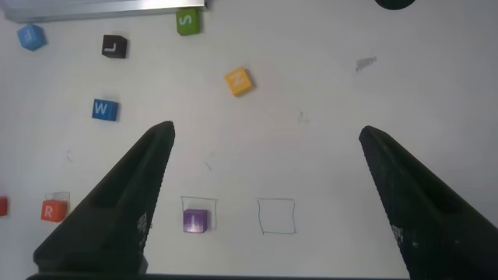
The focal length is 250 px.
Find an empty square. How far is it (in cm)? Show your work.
Pixel: (277, 216)
Edge pixels: (258, 216), (293, 216)
Size in pixels = 293 - 258 = 35 px
True size ≈ 4.8 cm
Distance = focal length · true size / size in pixels = 250 · 4.8 / 35 = 34.3 cm
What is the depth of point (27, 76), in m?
0.407
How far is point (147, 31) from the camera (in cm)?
37.3
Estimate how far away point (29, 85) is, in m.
0.407
